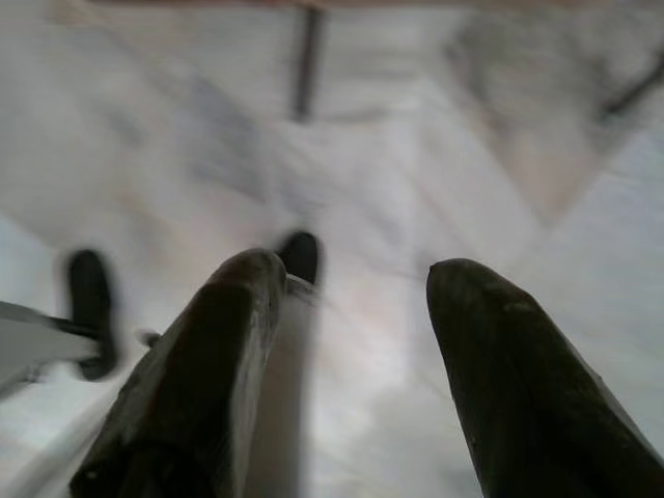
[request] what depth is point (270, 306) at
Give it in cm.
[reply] Maybe 8 centimeters.
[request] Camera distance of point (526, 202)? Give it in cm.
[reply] Somewhere near 64 centimeters.
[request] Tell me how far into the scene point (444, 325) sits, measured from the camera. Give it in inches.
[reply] Roughly 3 inches from the viewpoint.
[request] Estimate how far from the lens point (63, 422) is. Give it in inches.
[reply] Estimated at 25 inches.
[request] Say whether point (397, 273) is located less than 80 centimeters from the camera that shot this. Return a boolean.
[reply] true
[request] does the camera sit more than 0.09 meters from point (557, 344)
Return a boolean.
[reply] false
